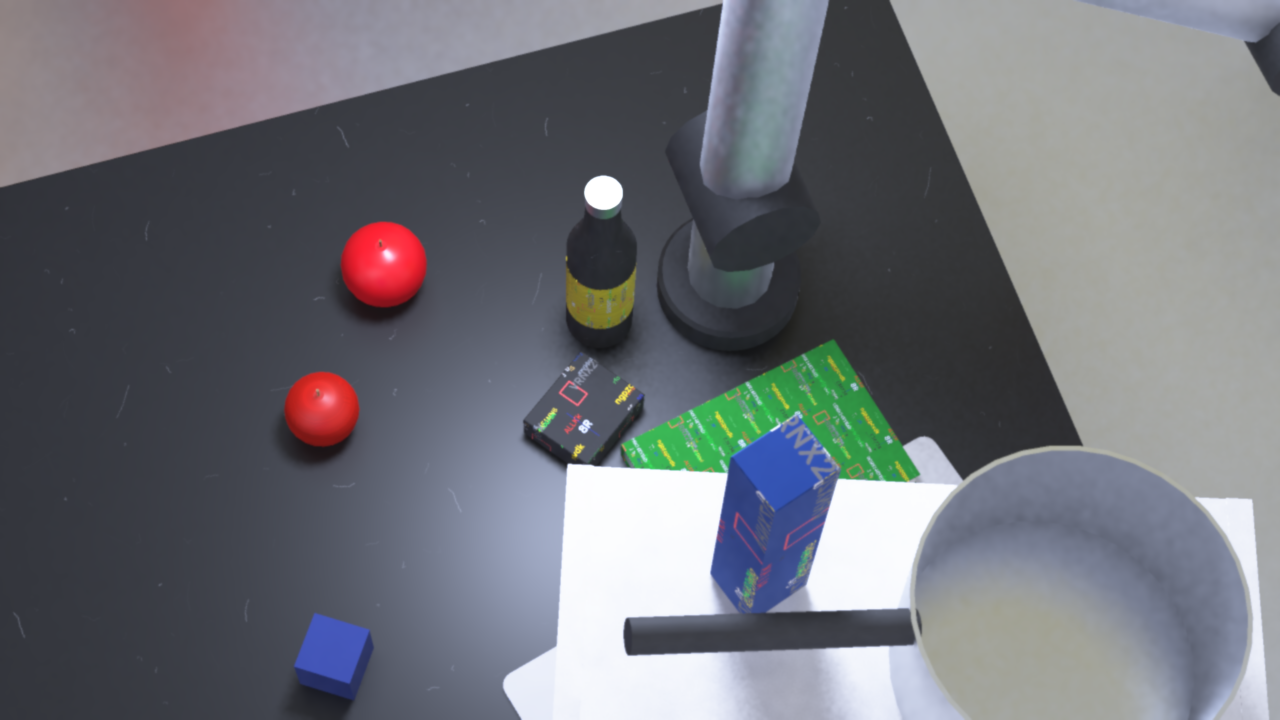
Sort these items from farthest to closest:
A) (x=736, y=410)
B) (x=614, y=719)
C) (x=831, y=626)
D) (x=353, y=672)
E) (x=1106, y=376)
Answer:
(x=1106, y=376), (x=736, y=410), (x=353, y=672), (x=614, y=719), (x=831, y=626)

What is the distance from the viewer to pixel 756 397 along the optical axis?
78.10 inches

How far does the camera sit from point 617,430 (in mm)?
1969

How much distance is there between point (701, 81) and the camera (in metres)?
2.148

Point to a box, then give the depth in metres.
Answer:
[583, 412], 1.969 metres

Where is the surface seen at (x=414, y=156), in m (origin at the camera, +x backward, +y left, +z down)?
(-2.104, 0.209, -0.189)

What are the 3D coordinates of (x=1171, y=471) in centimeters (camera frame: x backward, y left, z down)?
(-281.7, -66.1, 13.9)

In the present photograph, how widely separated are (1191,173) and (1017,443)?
1.120 m

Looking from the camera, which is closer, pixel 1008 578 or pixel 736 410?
pixel 1008 578

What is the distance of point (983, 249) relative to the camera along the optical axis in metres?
2.082

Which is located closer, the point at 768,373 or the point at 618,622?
the point at 618,622

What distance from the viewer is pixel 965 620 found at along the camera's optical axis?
1424 millimetres

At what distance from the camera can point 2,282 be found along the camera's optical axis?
6.680ft

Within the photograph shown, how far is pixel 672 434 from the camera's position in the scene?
1966mm

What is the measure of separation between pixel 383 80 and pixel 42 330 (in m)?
1.077

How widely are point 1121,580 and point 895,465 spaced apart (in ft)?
1.744

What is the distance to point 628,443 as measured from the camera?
6.435ft

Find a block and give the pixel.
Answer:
(334, 656)

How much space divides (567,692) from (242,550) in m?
0.614
